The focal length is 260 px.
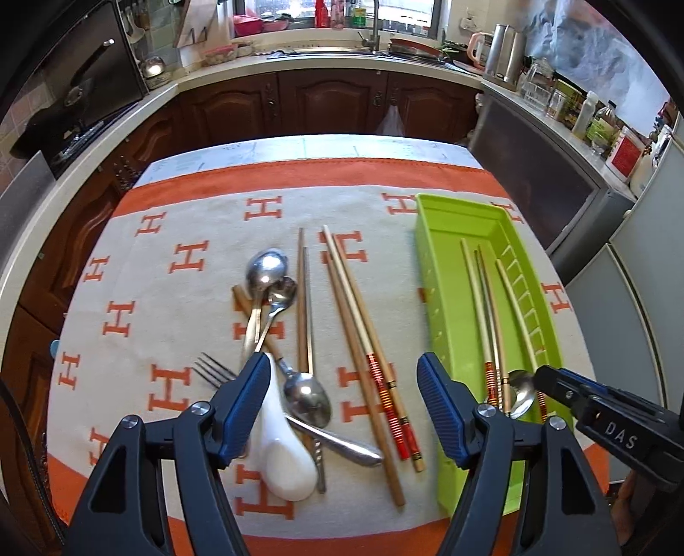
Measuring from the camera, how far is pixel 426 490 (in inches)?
5.90

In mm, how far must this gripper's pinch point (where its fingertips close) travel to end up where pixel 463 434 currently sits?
75

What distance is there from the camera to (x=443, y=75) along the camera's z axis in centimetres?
63.8

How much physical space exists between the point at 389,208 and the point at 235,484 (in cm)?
32.9

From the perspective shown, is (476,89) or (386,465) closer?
(386,465)

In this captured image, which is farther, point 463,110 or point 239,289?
point 463,110

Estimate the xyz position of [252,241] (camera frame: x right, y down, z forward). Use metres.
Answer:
(-0.097, -0.053, 0.275)

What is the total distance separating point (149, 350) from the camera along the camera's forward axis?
0.658ft

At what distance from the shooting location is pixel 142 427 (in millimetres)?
60

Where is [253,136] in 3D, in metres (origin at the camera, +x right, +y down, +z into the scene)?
(-0.316, -0.560, 0.803)

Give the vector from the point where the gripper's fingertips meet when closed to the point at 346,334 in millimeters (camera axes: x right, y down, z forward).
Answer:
(6, 3, 91)

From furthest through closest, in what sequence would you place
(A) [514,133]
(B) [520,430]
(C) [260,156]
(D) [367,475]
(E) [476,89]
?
(E) [476,89], (A) [514,133], (C) [260,156], (D) [367,475], (B) [520,430]

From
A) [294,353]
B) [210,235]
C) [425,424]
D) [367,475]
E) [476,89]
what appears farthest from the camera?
[476,89]

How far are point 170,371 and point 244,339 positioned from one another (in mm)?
80

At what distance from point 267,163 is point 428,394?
0.388 m

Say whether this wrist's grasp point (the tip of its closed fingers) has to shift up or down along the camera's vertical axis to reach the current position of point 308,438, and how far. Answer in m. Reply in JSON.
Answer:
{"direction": "down", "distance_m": 0.075}

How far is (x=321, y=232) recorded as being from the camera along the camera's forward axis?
0.284 meters

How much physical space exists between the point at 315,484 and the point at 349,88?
98.5cm

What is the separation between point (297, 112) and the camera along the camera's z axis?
29.71 inches

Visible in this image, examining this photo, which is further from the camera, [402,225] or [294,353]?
[402,225]

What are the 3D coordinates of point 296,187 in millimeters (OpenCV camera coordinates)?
(-59, -137, 329)

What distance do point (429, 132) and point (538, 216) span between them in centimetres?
53.9

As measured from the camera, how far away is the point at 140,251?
0.267m

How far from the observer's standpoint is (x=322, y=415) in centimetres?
17.8

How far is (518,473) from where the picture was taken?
0.480 ft

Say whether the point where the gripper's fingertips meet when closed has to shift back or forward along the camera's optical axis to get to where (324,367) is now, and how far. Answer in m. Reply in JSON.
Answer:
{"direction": "forward", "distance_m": 0.075}

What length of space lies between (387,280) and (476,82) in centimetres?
96.1
